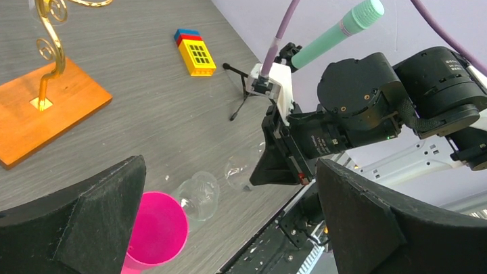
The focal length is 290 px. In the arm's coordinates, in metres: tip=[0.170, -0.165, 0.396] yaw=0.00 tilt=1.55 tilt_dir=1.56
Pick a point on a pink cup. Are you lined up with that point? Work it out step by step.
Pink cup: pixel (159, 233)
Where the gripper would land, going straight down: below the image
Gap right in the image: about 0.048 m
Gap up in the image: about 0.054 m
Image right, in the arm's axes = (cos(yaw), sin(yaw)) = (cos(0.00), sin(0.00)) = (1.000, 0.000)
Image up, in the arm's axes = (-sin(yaw), cos(yaw)) = (0.000, 1.000)
Move = gap right * image right + gap up * image up = 0.048 * (1.000, 0.000) + 0.054 * (0.000, 1.000) = (0.048, 0.054) m
Target = tip + move = (0.170, -0.165) + (0.048, 0.054) = (0.218, -0.111) m
Distance to move = sqrt(0.048^2 + 0.054^2) = 0.072 m
Lined up (within 0.02 m)? 0.072 >= 0.02, so no
